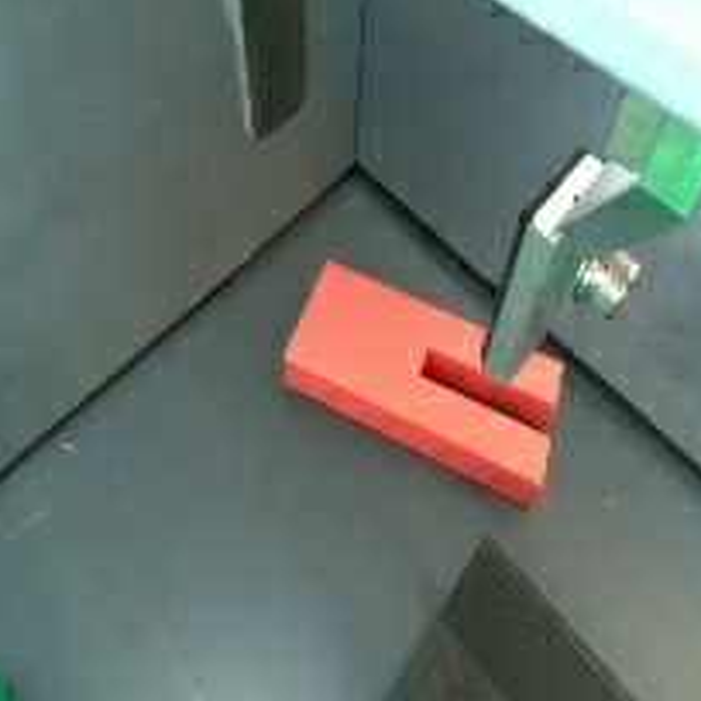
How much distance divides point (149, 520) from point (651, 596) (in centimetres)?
26.5

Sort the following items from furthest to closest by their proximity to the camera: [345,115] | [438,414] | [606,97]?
[345,115] > [606,97] > [438,414]

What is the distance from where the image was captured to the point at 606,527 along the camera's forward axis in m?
0.295

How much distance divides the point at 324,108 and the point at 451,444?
0.207 meters

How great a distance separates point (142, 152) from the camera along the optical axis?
32.1cm

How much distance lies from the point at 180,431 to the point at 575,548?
226 millimetres

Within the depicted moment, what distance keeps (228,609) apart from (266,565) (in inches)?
0.97

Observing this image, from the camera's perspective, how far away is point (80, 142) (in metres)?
0.303

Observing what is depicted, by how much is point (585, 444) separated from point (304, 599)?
0.174 meters

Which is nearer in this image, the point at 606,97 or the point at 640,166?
the point at 640,166

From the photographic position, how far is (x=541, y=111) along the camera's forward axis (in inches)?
13.24

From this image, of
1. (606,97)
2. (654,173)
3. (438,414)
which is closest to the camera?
(654,173)

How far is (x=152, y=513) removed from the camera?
0.295 m

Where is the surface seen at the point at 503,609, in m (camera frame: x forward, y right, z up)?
(0.249, 0.070, -0.089)

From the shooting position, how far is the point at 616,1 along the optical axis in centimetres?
6.2

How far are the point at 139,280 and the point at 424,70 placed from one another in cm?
22.0

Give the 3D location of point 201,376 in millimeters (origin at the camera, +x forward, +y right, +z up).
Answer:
(332, -92, -12)

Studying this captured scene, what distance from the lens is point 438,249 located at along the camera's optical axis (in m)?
0.381

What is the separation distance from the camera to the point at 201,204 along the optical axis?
0.343 meters

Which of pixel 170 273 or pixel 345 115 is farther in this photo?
pixel 345 115

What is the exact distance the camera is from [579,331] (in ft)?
1.075

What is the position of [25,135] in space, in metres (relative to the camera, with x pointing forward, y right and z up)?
(0.288, -0.179, 0.089)

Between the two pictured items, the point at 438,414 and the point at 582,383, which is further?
the point at 582,383
